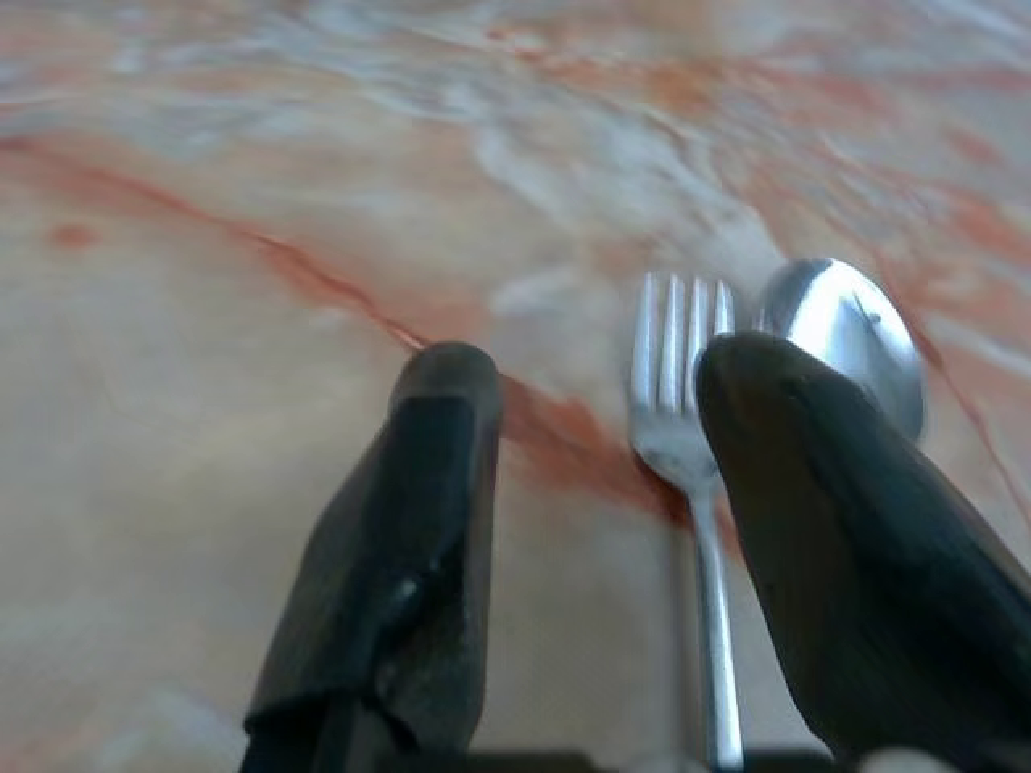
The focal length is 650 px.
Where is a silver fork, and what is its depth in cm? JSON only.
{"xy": [667, 435], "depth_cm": 14.9}
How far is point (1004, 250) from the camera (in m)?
0.21
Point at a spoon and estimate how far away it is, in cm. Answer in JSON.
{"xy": [817, 305], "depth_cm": 15.8}
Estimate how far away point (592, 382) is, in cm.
15.9
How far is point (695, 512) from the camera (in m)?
0.14
